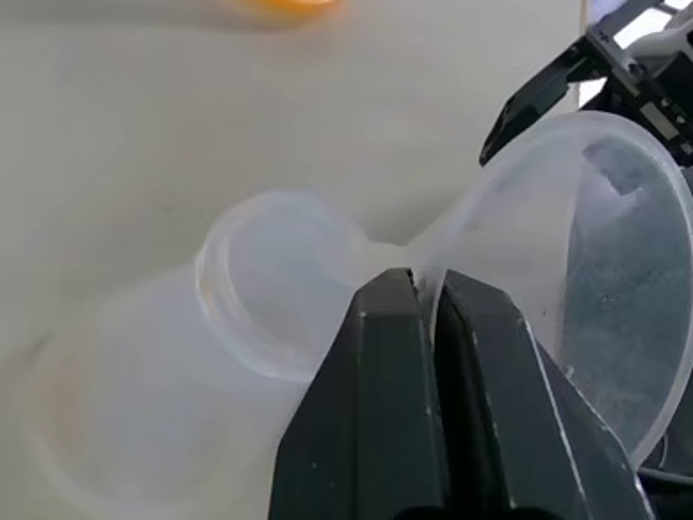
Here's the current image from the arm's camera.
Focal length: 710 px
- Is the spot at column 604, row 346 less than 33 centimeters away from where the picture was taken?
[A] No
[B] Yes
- [B]
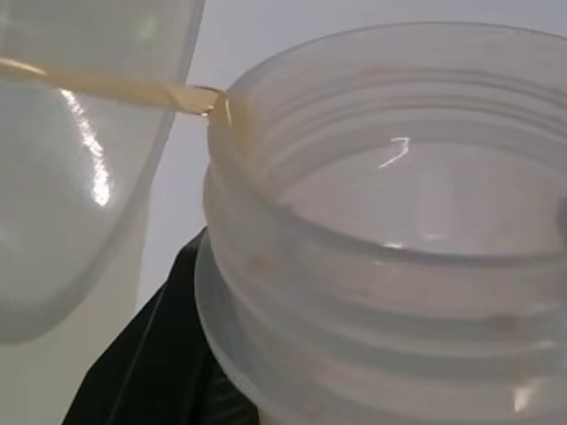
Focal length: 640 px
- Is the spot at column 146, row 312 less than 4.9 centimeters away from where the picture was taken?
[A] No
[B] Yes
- [A]
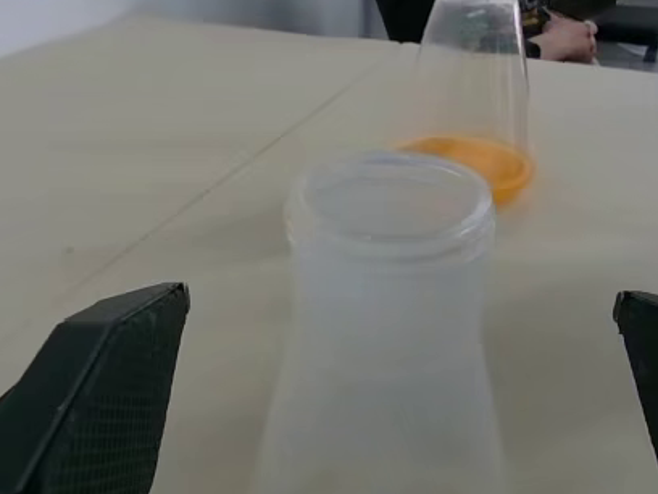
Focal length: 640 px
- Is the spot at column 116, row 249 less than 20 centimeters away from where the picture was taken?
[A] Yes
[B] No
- [B]
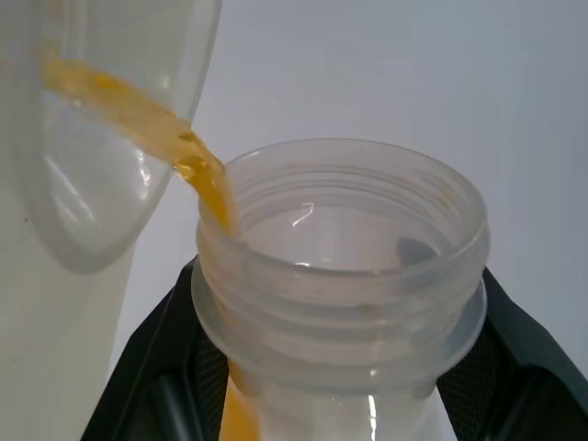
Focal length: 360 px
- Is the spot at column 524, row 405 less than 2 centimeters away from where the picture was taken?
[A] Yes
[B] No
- [B]
